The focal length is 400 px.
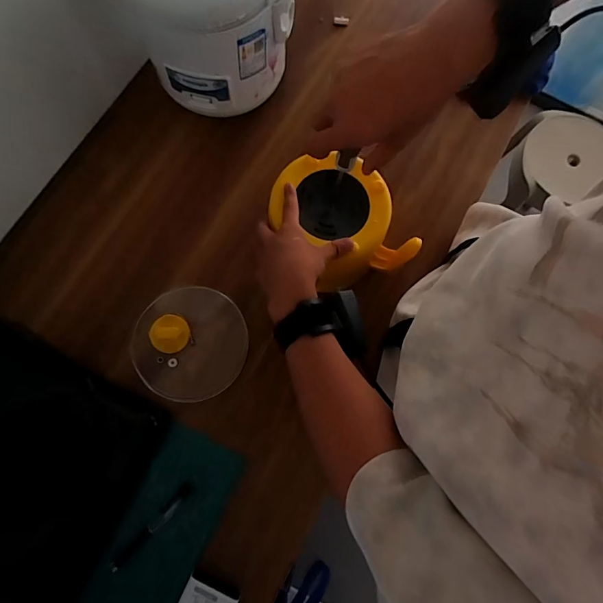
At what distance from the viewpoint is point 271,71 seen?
59.4 cm

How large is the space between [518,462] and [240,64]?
0.56 metres

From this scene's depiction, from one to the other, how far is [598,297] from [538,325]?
1.64 inches

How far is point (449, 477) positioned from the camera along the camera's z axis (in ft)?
0.77

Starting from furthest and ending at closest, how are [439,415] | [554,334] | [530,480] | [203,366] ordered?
[203,366], [439,415], [554,334], [530,480]

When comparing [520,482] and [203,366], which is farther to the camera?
[203,366]

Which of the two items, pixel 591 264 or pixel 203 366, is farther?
pixel 203 366

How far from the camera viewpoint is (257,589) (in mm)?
494

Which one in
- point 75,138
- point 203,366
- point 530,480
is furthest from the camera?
point 75,138

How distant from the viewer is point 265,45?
538 millimetres

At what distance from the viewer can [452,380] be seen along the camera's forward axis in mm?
284

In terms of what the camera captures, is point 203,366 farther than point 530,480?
Yes

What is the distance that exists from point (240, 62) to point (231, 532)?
625mm

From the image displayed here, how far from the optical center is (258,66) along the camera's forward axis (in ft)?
1.85

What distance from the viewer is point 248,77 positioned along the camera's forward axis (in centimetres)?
56.8

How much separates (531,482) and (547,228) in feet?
0.55

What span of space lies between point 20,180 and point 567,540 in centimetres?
81.9

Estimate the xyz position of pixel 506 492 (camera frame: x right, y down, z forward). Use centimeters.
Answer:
(10.5, 9.7, 20.3)

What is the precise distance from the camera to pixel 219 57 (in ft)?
1.70

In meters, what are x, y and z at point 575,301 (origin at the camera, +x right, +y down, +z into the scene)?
(0.148, 0.000, 0.216)

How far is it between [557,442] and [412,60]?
0.858 ft

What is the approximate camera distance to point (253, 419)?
0.56 metres

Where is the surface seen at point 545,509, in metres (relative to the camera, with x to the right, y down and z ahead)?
(0.115, 0.098, 0.187)
